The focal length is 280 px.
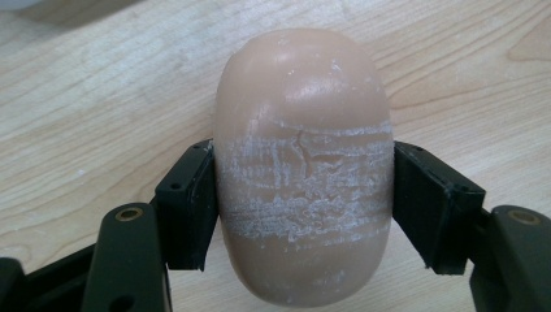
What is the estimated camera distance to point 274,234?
73 mm

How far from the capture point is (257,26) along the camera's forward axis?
4.53 inches

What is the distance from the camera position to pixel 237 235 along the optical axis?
77mm

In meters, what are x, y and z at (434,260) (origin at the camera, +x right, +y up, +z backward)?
(0.040, -0.026, -0.071)

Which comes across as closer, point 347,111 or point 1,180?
point 347,111

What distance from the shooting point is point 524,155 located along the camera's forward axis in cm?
13.3

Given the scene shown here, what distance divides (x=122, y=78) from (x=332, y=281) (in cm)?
10.9

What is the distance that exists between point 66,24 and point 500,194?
20.6 cm

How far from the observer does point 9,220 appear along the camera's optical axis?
123 mm

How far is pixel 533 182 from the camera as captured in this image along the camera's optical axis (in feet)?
0.445

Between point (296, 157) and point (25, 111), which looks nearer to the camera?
point (296, 157)

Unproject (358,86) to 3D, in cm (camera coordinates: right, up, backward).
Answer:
(2.1, 1.8, -7.2)

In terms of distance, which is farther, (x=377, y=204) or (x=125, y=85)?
(x=125, y=85)

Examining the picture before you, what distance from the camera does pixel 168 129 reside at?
0.120 meters

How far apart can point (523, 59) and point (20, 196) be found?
22.9 centimetres

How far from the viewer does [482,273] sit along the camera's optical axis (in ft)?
0.213

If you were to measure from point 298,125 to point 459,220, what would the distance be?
4.5 cm

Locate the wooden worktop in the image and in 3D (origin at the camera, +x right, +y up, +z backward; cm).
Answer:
[98, 98], at (-7.4, 2.4, -11.6)
